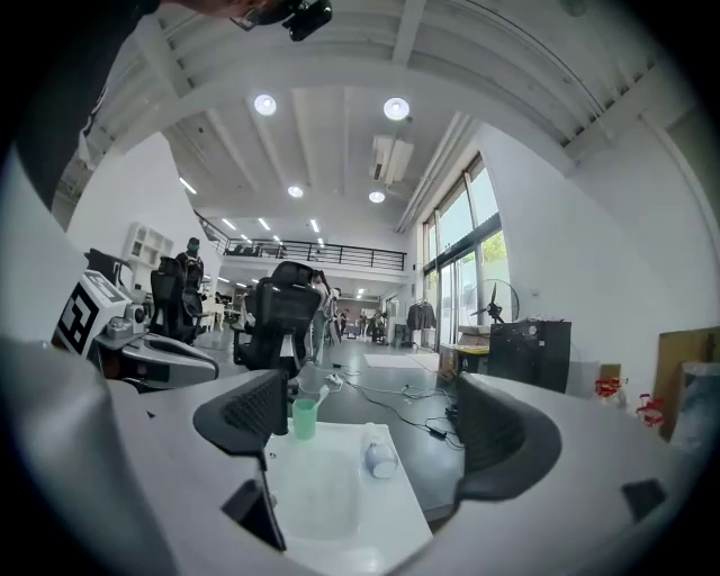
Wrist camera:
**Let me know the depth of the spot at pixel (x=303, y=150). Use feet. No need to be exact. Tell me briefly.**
15 ft, roughly.

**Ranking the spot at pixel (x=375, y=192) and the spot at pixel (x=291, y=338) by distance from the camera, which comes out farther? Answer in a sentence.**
The spot at pixel (x=375, y=192) is further away.

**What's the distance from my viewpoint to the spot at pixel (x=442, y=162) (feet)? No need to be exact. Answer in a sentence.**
It's about 12 ft away.

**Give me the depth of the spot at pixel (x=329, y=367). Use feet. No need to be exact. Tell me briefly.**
About 9 ft.

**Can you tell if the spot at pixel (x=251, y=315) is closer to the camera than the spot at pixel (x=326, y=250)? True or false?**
true

